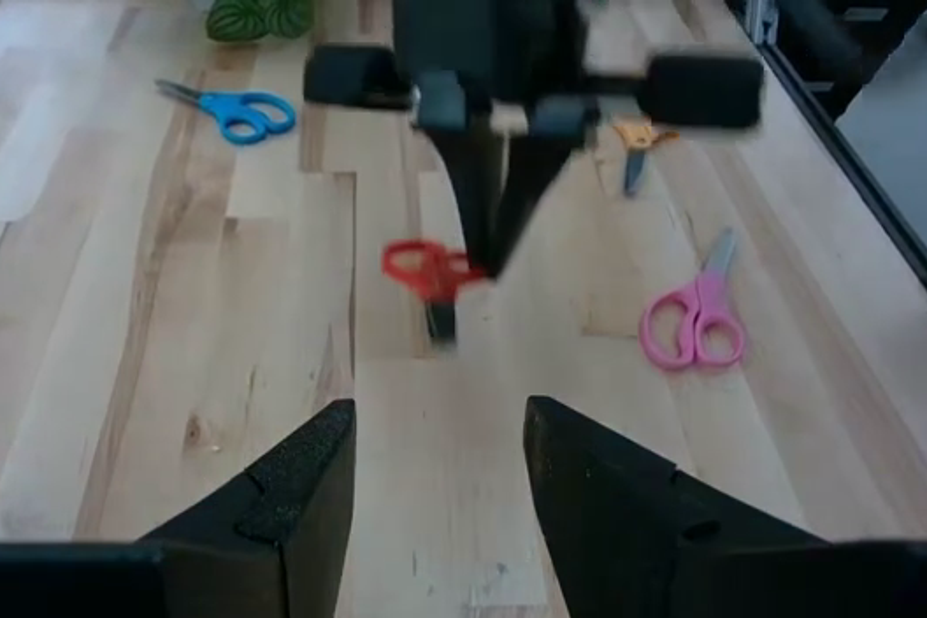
Prompt: An instruction says 'move ___ from the pink scissors near (x=703, y=297) to reach the blue scissors near (x=230, y=107)' in the camera's view. Which word would make it wrong, right or left?
Response: right

Prompt: Would the NumPy slice img[:, img.shape[1] // 2:] include the blue scissors near (x=230, y=107)?
Response: no

Prompt: When the pink scissors near (x=703, y=297) is dragged toward the photo's centre, which side of it leads, left or right?
Response: left

